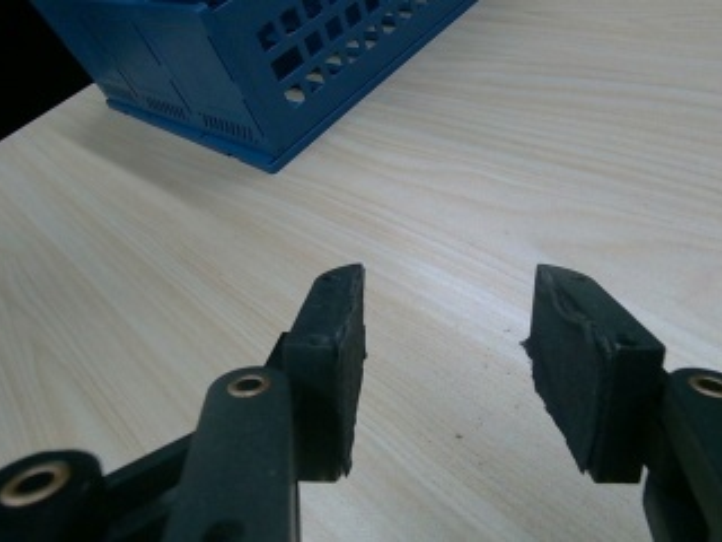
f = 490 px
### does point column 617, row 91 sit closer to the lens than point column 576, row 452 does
No

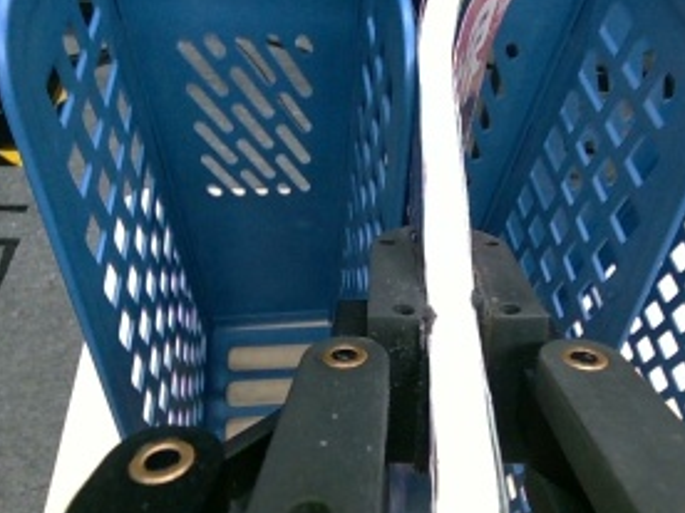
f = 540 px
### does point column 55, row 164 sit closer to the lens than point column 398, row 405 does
No

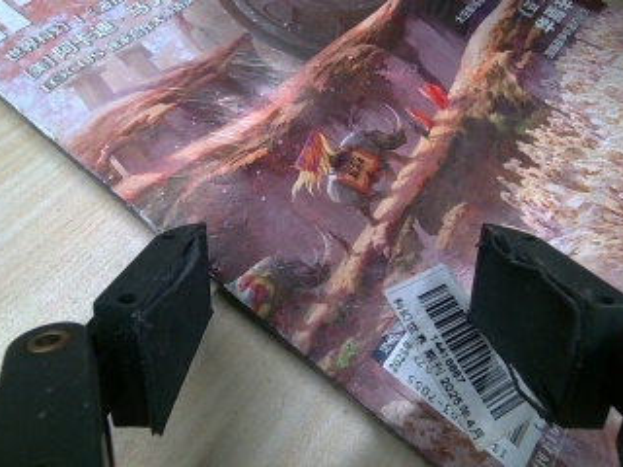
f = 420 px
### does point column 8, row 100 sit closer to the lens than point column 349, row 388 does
No

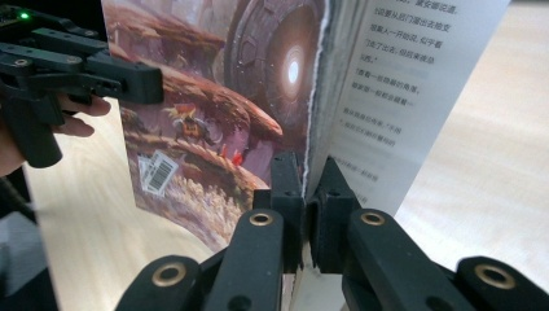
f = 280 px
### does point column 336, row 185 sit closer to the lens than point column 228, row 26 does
Yes

